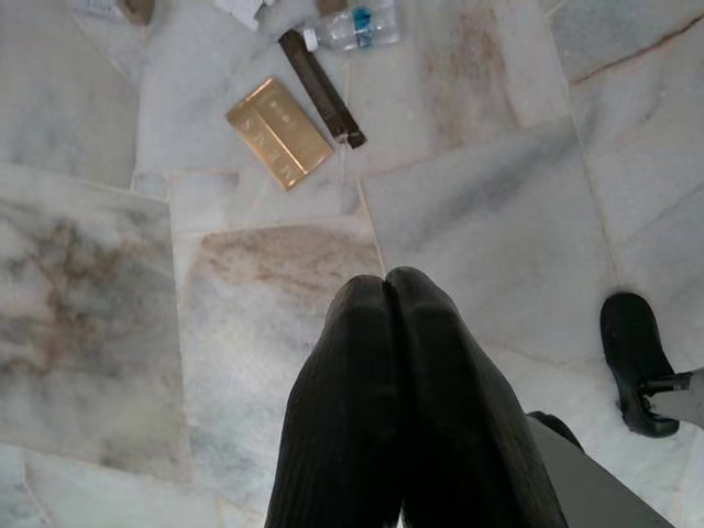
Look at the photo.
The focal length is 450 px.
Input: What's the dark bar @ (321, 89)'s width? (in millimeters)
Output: Probably around 37 millimeters.
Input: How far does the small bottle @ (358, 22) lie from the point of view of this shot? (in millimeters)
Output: It's about 609 millimeters away.
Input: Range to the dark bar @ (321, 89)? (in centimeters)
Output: Looks like 62.2 centimeters.
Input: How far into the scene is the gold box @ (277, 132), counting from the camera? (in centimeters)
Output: 63.5 centimeters or so.
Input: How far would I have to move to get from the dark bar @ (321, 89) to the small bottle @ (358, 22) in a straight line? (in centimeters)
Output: I'd say 10.2 centimeters.
